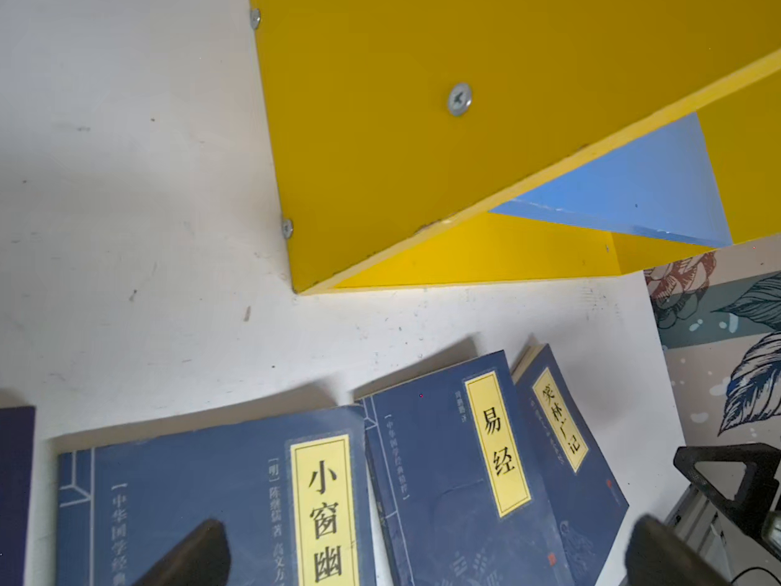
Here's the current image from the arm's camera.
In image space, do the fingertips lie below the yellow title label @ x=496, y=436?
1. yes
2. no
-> 1.
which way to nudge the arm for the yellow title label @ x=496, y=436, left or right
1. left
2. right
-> 2.
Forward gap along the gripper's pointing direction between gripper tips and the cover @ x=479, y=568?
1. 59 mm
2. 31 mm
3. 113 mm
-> 3.
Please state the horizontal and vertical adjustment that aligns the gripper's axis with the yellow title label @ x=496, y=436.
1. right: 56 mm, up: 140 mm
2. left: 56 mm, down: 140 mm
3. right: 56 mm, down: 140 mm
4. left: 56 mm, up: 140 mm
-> 3.
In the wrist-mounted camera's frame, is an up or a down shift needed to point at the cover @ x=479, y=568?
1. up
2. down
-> 2.
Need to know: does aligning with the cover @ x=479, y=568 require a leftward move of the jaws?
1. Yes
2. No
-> 2.
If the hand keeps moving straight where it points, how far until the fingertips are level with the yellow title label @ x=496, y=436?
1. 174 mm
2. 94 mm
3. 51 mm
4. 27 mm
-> 1.
